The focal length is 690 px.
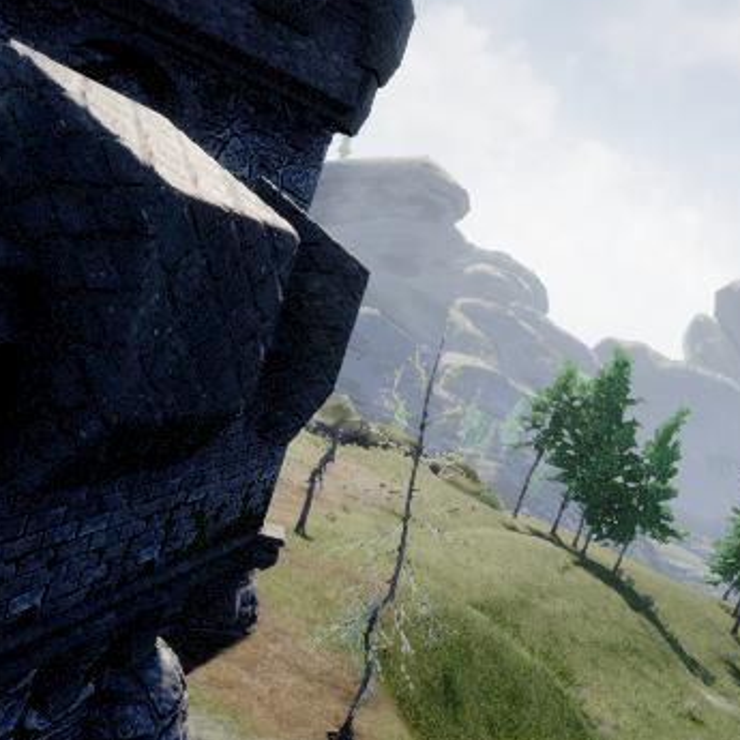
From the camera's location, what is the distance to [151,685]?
23.0 feet

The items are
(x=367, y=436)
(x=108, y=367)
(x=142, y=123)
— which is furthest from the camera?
(x=367, y=436)

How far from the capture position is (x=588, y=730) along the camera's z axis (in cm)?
2121

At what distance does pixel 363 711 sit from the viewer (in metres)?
15.8

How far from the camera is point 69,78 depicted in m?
3.96

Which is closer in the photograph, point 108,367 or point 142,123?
point 108,367

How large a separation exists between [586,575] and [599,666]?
9154mm

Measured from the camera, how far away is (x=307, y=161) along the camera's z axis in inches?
636

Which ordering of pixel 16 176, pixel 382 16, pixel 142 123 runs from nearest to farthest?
pixel 16 176 → pixel 142 123 → pixel 382 16

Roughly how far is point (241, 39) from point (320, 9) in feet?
5.84

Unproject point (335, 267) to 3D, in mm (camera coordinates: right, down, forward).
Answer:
(-326, -951, 6382)

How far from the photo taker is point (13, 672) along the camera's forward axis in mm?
4720

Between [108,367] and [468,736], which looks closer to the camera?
[108,367]

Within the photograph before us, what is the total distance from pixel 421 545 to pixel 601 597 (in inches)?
343

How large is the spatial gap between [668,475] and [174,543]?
3889 centimetres

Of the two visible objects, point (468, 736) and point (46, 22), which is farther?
point (468, 736)

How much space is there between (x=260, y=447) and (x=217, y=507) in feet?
2.38

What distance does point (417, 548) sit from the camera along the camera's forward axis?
3216 cm

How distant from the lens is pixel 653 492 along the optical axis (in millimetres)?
39483

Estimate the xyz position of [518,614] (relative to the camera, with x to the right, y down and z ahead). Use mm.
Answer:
(6080, 10119, 28323)

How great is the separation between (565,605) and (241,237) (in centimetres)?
3057

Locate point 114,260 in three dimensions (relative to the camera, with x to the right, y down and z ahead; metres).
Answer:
(-1.31, -0.56, 3.51)

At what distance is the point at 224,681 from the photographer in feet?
48.5
